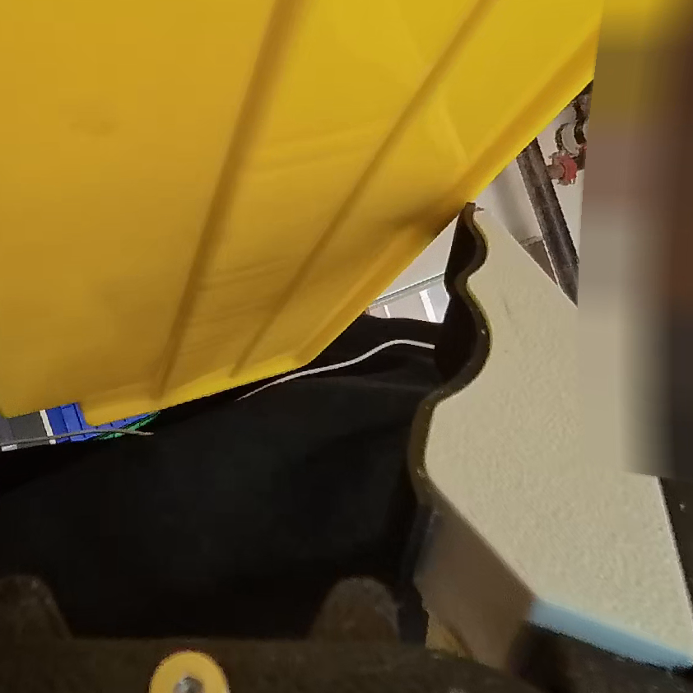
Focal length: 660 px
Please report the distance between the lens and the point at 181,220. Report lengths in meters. 0.11 meters
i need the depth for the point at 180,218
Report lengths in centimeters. 11 centimeters
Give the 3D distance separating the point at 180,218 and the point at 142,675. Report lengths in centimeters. 7 centimeters
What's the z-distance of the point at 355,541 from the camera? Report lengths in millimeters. 236 millimeters
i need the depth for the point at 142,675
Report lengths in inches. 2 inches
